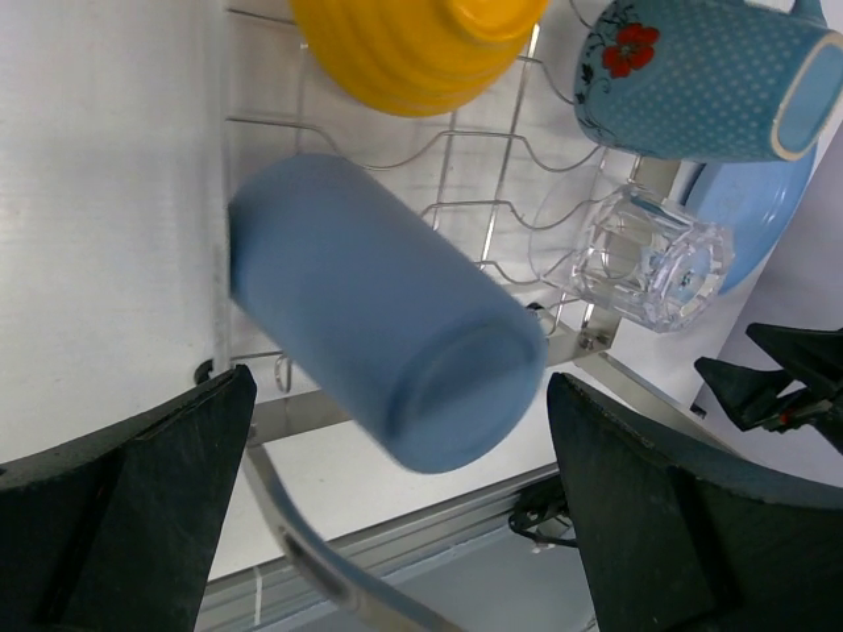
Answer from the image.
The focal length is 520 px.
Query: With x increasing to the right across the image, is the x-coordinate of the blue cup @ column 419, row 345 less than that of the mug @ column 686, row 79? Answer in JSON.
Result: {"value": "yes"}
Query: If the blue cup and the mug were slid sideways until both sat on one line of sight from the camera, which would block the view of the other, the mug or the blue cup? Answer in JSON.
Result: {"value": "the blue cup"}
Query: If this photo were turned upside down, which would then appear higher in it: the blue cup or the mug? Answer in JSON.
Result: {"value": "the blue cup"}
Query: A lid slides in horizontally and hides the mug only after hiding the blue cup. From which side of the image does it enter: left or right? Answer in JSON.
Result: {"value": "left"}
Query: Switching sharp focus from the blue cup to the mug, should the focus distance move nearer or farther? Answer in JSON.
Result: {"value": "farther"}
